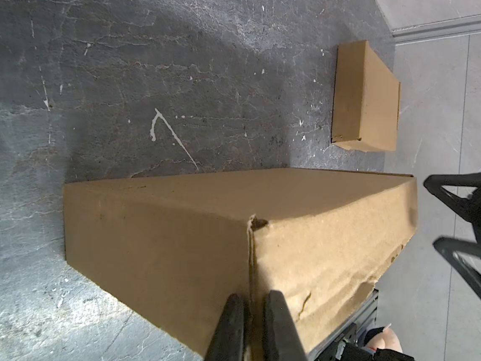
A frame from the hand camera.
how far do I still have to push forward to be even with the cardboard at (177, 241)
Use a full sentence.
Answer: The along-axis distance from the fingertips to the cardboard at (177, 241) works out to 0.9 inches.
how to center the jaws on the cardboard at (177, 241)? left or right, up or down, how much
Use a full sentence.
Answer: Lining up the fingers on the cardboard at (177, 241) means moving them 1.1 inches left and 0.3 inches up.
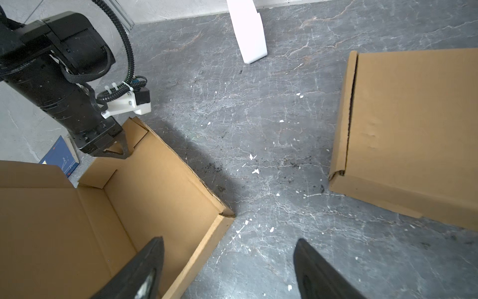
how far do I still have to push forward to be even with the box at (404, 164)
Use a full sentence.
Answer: The along-axis distance from the fingertips to the box at (404, 164) works out to 3.0 inches.
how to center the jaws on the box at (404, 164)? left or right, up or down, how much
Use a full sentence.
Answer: Lining up the fingers on the box at (404, 164) means moving them 6.8 inches right and 0.1 inches up.
